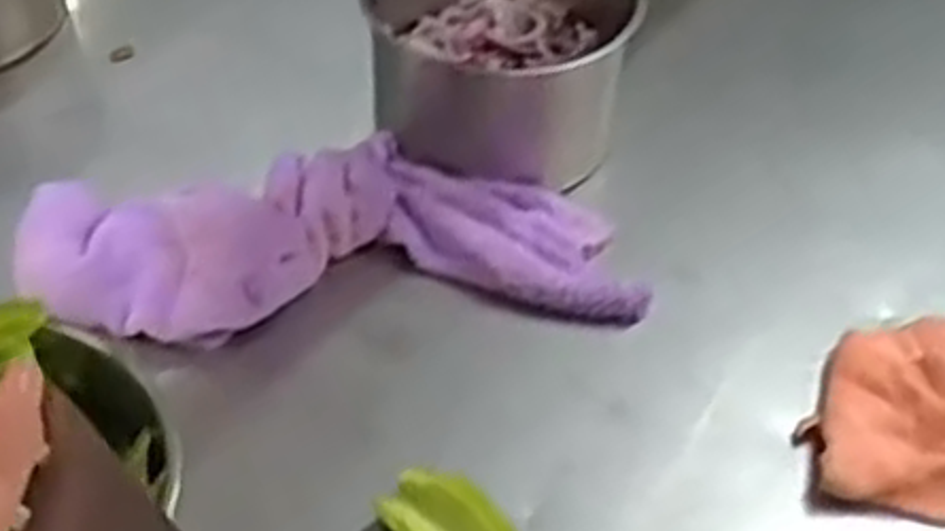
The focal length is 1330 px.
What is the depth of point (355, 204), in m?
0.776
